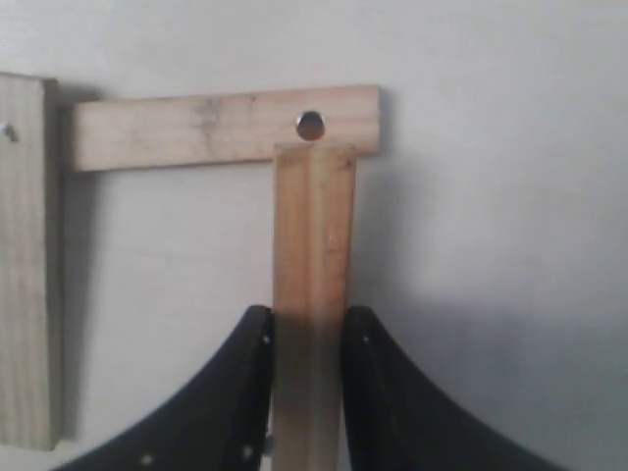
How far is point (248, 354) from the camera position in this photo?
8.8cm

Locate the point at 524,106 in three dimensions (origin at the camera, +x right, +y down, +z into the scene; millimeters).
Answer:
(57, -30, 131)

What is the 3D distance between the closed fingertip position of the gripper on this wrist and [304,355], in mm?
30

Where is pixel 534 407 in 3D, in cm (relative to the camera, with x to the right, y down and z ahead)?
(6.7, 5.7, 14.7)

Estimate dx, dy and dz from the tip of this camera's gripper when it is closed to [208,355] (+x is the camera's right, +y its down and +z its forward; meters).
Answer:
(-0.030, 0.009, 0.024)

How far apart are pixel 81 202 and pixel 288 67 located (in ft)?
0.228

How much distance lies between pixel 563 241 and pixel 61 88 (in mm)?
145

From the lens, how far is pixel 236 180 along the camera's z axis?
0.450ft

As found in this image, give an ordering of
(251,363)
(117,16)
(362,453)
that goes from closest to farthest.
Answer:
1. (362,453)
2. (251,363)
3. (117,16)

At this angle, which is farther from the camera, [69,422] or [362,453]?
[69,422]

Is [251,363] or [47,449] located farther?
[47,449]

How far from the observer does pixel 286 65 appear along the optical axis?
0.431 ft

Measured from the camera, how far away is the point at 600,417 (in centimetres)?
14.6

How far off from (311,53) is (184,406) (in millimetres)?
95

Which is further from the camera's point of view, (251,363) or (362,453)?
(251,363)

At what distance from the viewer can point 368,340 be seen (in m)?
0.093

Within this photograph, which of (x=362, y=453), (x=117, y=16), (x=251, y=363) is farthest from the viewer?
(x=117, y=16)

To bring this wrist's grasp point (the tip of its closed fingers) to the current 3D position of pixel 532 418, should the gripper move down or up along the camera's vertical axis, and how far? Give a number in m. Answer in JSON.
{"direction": "down", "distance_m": 0.029}

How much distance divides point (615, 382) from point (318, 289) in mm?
102

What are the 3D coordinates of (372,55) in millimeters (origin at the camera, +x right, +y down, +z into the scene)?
(16, -43, 131)

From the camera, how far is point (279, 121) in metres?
0.123

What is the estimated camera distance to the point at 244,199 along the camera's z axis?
0.138m

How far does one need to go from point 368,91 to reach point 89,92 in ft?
0.249

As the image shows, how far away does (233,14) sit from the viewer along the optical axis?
0.131m

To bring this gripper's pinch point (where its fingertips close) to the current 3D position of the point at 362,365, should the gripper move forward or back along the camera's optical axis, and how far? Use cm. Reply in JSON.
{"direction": "back", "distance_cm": 3.2}

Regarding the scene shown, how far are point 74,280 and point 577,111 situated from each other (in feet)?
0.485

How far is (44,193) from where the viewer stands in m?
0.123
